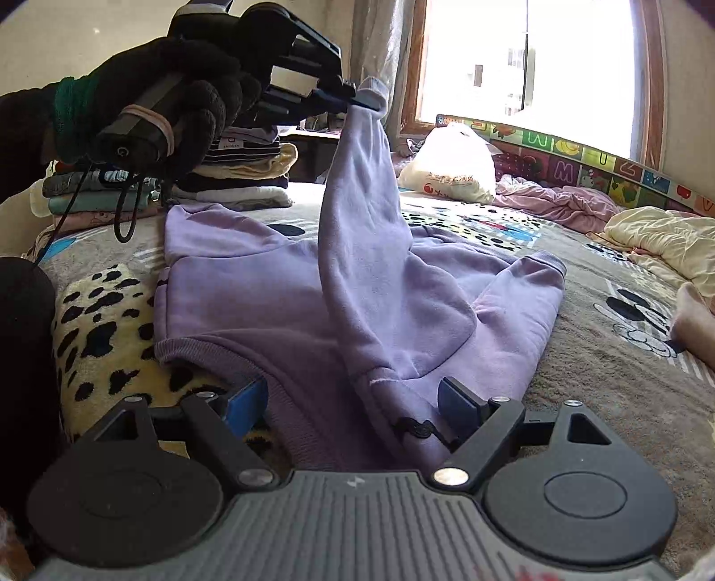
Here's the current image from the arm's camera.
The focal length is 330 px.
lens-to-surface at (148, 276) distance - 11.2 inches.
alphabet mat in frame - YES.
